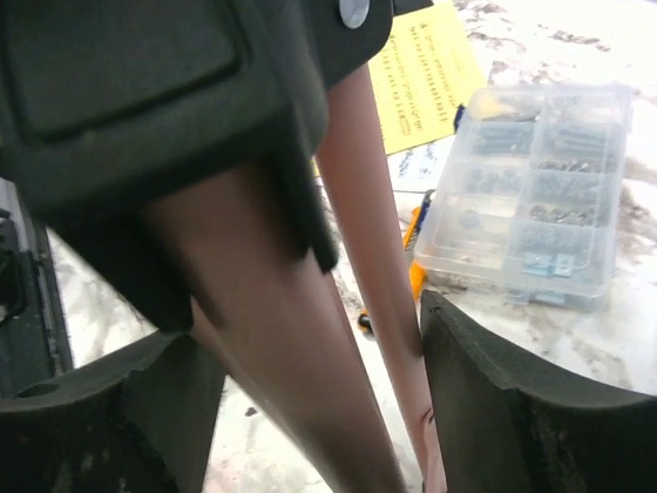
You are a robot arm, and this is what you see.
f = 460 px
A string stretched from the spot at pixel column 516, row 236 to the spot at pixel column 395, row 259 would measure 0.28 metres.
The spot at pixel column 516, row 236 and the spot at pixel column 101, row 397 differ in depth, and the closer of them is the spot at pixel column 101, row 397.
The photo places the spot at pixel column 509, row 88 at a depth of 0.42 metres.
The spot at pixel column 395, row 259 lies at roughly 0.12 metres from the camera.
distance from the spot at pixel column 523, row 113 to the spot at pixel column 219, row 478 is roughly 0.39 metres
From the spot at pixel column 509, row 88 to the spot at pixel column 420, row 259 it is 0.20 metres.
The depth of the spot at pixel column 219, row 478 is 0.35 metres.
